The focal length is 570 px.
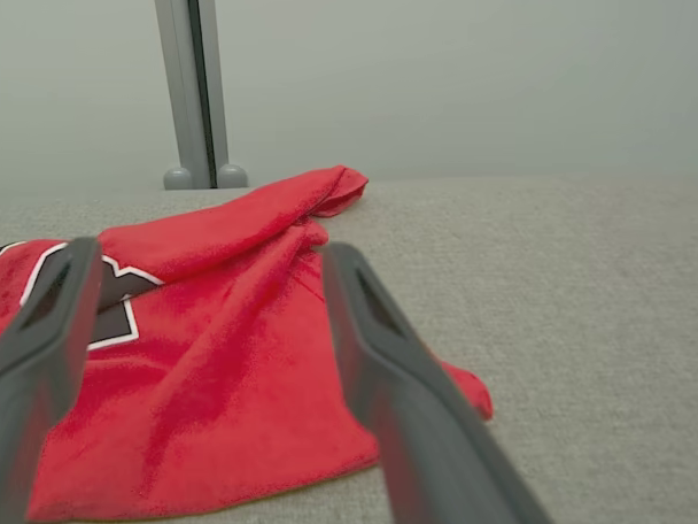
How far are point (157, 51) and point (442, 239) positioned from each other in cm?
43.4

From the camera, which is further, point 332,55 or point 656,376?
point 332,55

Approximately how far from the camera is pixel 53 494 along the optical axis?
0.19 m

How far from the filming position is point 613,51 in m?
0.67

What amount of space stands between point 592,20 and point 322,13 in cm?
28.6

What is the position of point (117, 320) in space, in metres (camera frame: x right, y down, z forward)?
(-0.105, 0.027, 0.244)

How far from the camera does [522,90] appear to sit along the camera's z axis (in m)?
0.68

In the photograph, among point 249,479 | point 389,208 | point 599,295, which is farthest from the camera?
point 389,208

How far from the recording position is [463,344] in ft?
0.94

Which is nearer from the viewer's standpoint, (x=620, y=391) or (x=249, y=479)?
(x=249, y=479)

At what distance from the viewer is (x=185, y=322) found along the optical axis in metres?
0.26

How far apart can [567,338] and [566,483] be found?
82 mm

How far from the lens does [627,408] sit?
0.26m

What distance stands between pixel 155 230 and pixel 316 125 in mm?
417

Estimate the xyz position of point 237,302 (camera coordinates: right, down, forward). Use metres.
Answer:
(-0.052, 0.019, 0.260)

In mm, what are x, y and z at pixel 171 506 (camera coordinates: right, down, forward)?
(-63, 88, 198)

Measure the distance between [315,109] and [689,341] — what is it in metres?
0.47

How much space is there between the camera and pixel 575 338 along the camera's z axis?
29.5 cm

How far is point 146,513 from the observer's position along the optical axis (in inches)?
7.71

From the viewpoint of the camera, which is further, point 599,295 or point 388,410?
point 599,295

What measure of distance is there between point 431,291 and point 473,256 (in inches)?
1.76

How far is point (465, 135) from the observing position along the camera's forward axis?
71.0 cm

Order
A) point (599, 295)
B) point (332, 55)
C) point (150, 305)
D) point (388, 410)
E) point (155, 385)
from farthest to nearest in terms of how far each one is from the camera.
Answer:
1. point (332, 55)
2. point (599, 295)
3. point (150, 305)
4. point (155, 385)
5. point (388, 410)
